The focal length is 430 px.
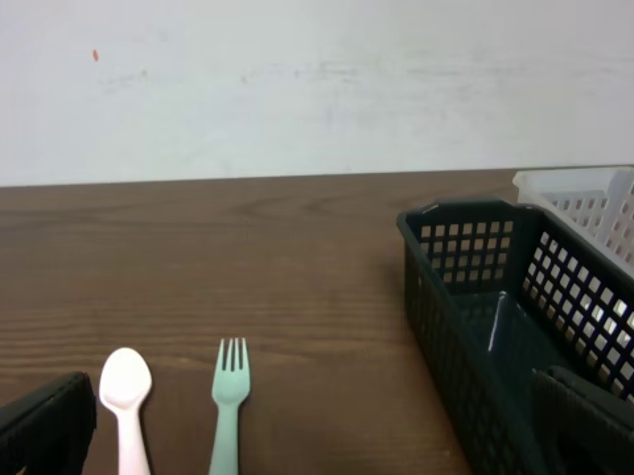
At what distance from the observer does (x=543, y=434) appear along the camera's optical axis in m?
0.089

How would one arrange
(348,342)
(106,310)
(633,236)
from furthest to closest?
(633,236), (106,310), (348,342)

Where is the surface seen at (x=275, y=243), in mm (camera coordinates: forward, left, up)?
(461, 44, -6)

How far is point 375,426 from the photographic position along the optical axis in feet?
0.896

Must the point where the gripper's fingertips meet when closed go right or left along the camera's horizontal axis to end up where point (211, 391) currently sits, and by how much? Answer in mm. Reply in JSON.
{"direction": "left", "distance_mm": 72}

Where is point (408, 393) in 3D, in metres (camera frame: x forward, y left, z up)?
(0.295, -0.064, -0.108)

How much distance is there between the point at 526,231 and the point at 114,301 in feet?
1.175

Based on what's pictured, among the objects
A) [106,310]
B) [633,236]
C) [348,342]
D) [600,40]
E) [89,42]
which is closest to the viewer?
[348,342]

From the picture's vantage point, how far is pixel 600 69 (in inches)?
22.07

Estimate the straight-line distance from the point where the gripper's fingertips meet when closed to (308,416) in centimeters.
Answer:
20.3

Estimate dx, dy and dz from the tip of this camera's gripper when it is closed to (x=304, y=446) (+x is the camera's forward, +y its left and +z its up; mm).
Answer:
(167, 9, -95)

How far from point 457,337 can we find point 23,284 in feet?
1.280

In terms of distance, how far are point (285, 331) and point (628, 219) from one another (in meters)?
0.341

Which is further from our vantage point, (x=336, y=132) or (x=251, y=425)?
(x=336, y=132)

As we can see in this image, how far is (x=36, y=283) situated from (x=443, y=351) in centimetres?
37.0

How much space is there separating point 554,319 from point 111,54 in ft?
1.761

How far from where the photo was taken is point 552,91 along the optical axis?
571mm

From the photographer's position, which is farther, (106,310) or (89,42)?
(89,42)

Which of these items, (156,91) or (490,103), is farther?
(490,103)

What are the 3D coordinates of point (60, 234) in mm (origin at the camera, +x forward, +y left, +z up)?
(480, 286, 4)

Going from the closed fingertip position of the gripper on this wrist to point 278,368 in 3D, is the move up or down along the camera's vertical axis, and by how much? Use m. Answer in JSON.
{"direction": "down", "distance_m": 0.062}

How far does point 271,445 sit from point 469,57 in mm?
501

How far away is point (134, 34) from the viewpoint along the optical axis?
0.494 m

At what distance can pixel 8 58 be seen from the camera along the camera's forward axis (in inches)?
19.69

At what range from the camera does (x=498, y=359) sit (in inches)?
12.52

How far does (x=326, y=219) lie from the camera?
19.92 inches

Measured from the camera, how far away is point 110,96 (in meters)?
0.529
